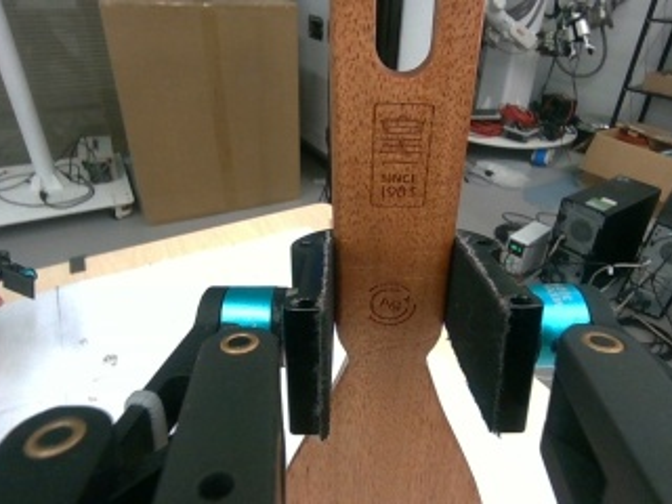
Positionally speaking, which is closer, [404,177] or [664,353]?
[404,177]

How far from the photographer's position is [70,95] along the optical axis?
7.660 feet

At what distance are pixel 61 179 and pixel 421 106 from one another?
2532 millimetres

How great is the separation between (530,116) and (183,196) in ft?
7.032

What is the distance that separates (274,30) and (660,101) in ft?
8.151

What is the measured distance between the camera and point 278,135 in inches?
83.42

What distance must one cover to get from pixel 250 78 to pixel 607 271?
1.576 meters

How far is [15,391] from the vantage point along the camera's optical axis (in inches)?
18.99

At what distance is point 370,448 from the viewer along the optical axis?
11.4cm

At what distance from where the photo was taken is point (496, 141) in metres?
2.814

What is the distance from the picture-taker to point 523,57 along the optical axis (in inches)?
110.77

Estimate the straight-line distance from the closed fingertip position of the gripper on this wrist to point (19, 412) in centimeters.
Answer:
50.3

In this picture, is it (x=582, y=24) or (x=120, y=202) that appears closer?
(x=120, y=202)

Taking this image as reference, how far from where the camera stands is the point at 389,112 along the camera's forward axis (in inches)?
3.36

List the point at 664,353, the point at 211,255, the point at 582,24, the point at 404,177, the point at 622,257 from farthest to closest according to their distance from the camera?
the point at 582,24 > the point at 622,257 > the point at 664,353 > the point at 211,255 > the point at 404,177

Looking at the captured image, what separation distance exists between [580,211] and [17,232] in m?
2.280

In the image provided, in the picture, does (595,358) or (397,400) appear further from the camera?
(397,400)

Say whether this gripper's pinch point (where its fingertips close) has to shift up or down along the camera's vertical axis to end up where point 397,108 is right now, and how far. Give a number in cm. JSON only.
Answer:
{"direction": "up", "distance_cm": 3.3}

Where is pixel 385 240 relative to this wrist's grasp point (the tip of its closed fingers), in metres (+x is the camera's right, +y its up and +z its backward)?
(-0.001, 0.009, 0.017)

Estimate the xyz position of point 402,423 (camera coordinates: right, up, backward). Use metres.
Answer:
(0.016, -0.042, -0.112)

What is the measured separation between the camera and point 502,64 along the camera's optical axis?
2857mm

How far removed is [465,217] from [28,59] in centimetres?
225.0

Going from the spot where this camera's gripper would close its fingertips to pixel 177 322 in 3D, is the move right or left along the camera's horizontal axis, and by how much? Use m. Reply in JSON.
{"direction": "left", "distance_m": 0.210}

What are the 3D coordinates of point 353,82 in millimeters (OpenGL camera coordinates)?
(3, 31, -84)

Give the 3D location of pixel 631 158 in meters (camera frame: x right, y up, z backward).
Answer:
(1.507, 0.478, -2.291)

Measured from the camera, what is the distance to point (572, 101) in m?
3.004

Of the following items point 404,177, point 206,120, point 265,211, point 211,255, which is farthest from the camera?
point 265,211
